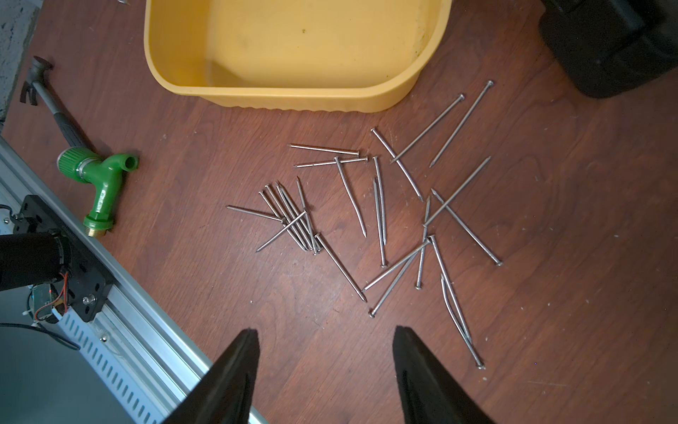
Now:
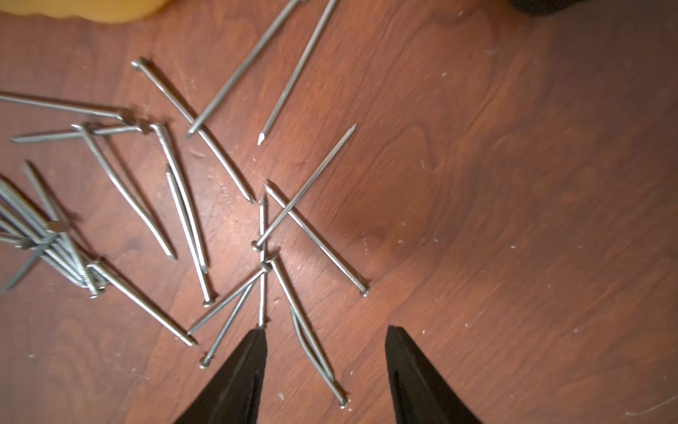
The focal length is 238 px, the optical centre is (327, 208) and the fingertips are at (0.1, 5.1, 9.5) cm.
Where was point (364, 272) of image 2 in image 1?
[497, 251]
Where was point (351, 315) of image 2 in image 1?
[486, 285]
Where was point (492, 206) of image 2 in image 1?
[593, 206]
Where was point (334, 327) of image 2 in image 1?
[473, 295]
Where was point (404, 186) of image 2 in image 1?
[524, 192]
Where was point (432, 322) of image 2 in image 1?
[555, 295]
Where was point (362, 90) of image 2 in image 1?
[494, 139]
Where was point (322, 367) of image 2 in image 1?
[463, 330]
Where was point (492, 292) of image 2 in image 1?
[605, 273]
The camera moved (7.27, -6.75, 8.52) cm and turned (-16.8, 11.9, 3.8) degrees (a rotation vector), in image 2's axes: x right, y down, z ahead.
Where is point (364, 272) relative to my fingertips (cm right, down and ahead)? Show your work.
In image 1: (497, 251)
Lens distortion: small
Without the rotation = (497, 251) rotated by (16.8, -11.9, -3.8) degrees = (431, 171)
Disparity in y = 171 - 272 = -101 px
Pixels from centre = 171 - 208 = -37 px
Depth = (focal length * move down - pixels from centre * move ahead) / disparity = (238 * (-6.75) - (-37) * 8.52) / (-101) = (-1606.5 - (-315.24)) / (-101) = -1291.26 / (-101) = 12.8 cm
Right of the camera: about 2.0 cm
Down from the camera: about 3.3 cm
From the fingertips = (right, down, depth) - fingertips = (2.0, 3.3, 12.8) - (0.1, 5.1, 9.5) = (1.9, -1.8, 3.3) cm
Between the fingers? no
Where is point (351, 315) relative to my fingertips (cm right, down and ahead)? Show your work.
In image 1: (486, 285)
Lens distortion: small
Without the rotation = (486, 285) rotated by (16.8, -11.9, -3.8) degrees = (419, 201)
Disparity in y = 201 - 315 = -114 px
Pixels from centre = 201 - 208 = -7 px
Depth = (focal length * move down - pixels from centre * move ahead) / disparity = (238 * (-6.75) - (-7) * 8.52) / (-114) = (-1606.5 - (-59.64)) / (-114) = -1546.86 / (-114) = 13.6 cm
Right of the camera: about 1.4 cm
Down from the camera: about 5.7 cm
From the fingertips = (right, down, depth) - fingertips = (1.4, 5.7, 13.6) - (0.1, 5.1, 9.5) = (1.3, 0.6, 4.1) cm
Between the fingers? no
